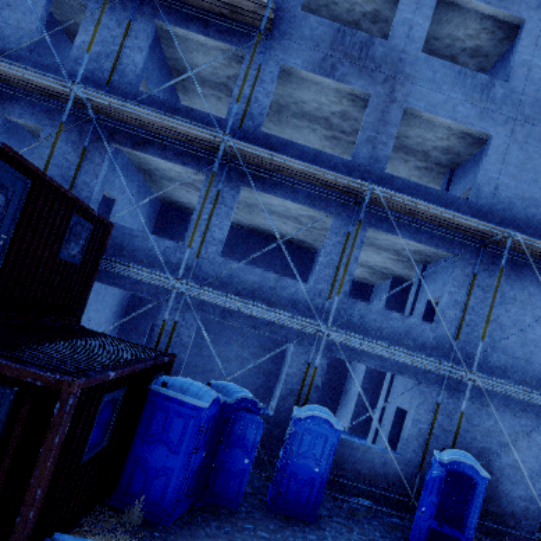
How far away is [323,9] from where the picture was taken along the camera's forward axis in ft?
58.6

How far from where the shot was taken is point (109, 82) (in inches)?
537

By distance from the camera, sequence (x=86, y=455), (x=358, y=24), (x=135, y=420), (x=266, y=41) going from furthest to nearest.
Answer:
1. (x=358, y=24)
2. (x=266, y=41)
3. (x=135, y=420)
4. (x=86, y=455)

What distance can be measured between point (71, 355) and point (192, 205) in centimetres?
1411

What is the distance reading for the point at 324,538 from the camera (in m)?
8.88

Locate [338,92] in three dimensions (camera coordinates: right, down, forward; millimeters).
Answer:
(2331, -5912, 15473)

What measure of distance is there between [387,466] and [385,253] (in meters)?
8.31

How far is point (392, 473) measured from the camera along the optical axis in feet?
40.9

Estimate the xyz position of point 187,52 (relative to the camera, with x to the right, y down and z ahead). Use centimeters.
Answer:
(-284, -744, 1621)

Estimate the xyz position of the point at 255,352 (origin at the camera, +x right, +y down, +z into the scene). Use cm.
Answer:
(-69, 394, 2074)

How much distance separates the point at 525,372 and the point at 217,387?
9.53m

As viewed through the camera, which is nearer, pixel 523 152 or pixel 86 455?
pixel 86 455

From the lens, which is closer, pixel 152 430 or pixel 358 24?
pixel 152 430

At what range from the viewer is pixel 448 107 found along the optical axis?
1410 centimetres

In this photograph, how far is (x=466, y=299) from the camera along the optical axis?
1303 cm

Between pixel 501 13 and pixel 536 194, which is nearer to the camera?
pixel 536 194

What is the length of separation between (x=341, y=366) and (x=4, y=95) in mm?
19176

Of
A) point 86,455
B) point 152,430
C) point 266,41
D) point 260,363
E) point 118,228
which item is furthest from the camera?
point 260,363

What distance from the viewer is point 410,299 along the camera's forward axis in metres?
17.4

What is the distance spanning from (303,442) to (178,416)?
11.0 feet

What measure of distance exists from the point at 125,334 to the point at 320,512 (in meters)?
13.3

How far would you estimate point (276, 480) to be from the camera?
981cm

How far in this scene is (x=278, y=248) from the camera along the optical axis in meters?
21.5
